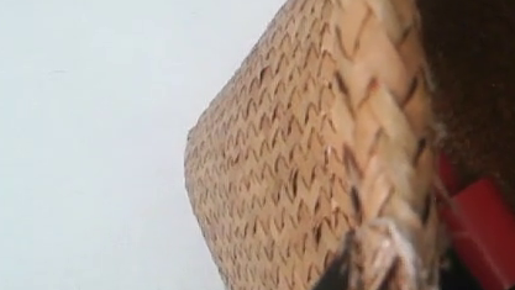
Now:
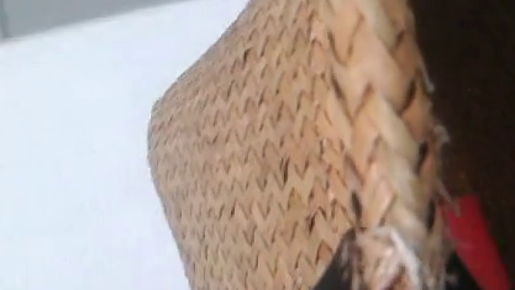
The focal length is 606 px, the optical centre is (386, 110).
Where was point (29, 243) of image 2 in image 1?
[124, 179]
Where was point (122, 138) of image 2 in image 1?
[215, 69]
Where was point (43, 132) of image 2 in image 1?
[132, 60]
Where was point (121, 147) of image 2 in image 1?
[214, 79]
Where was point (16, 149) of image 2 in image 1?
[105, 78]
